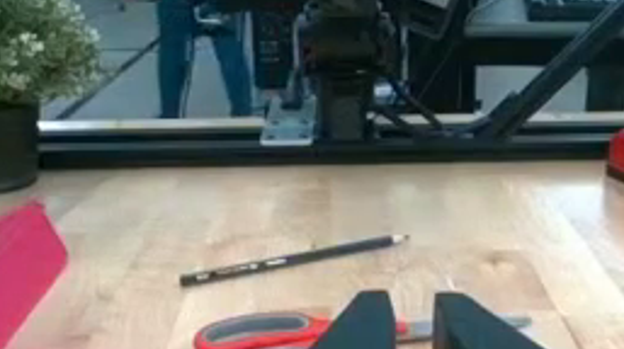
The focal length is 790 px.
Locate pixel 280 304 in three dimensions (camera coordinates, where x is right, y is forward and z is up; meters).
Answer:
(-0.019, 0.493, -0.082)

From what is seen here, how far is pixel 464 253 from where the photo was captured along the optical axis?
555 millimetres

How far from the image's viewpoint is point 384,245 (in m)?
0.573

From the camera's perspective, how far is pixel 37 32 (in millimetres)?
646

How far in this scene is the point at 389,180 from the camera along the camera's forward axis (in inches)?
27.73

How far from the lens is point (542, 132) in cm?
78.5

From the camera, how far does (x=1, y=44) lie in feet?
2.058

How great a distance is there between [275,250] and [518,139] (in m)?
0.308

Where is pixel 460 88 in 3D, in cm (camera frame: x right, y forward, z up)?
(21.5, 113.8, 12.4)

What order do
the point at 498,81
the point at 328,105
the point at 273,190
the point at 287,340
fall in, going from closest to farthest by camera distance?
the point at 287,340 < the point at 273,190 < the point at 328,105 < the point at 498,81

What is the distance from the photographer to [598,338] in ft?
1.446

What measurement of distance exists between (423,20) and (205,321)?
0.281 m

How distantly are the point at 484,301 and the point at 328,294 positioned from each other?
0.099 meters

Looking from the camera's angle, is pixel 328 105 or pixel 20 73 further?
pixel 328 105

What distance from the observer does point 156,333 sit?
1.530 feet

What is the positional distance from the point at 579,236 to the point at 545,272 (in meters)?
0.068

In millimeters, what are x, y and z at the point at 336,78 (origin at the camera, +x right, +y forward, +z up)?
(24, 754, 91)

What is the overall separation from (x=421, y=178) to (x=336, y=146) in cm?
9.2

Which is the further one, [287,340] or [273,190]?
[273,190]

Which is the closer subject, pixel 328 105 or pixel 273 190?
pixel 273 190

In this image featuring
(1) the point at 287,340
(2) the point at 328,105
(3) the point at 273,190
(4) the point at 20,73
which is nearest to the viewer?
(1) the point at 287,340

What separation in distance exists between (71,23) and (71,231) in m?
0.181

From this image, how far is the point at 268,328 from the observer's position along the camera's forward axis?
18.10 inches
